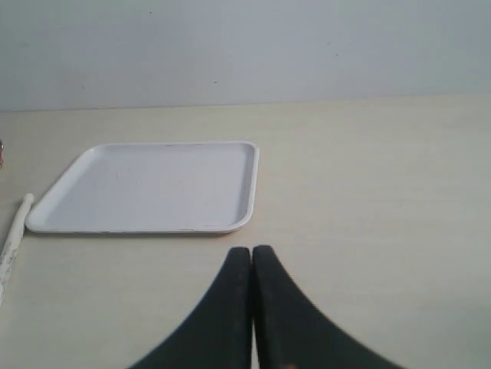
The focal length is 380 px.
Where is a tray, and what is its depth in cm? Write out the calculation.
Position in the image: (149, 188)
Endpoints: (52, 187), (255, 187)
Apparent size = 255 - 52 = 203 px
Real size ≈ 25.9 cm
Depth = focal length × real size / apparent size = 380 × 25.9 / 203 = 48.5 cm
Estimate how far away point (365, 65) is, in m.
0.63
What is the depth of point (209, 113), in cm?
66.6
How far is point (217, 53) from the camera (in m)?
0.64
